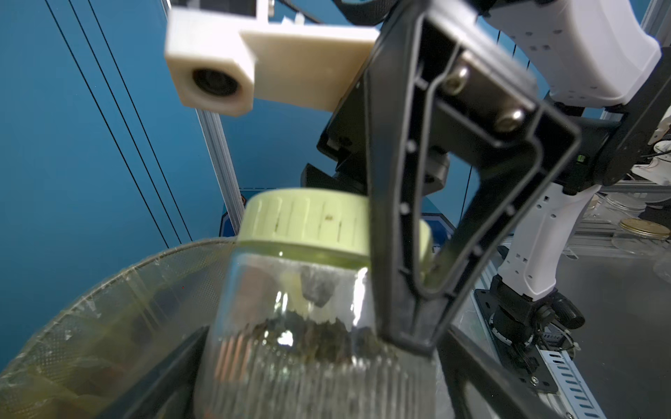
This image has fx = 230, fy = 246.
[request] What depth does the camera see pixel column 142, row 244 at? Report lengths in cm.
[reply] Roughly 53.9 centimetres.
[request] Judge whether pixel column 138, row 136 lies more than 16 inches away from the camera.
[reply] Yes.
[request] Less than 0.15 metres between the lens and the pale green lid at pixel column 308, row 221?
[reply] Yes.
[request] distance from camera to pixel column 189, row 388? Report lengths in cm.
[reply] Roughly 7.9 centimetres.
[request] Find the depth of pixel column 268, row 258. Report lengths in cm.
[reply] Roughly 7.0 centimetres.
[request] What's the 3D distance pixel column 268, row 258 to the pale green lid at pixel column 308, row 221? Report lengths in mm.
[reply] Roughly 16 millimetres.
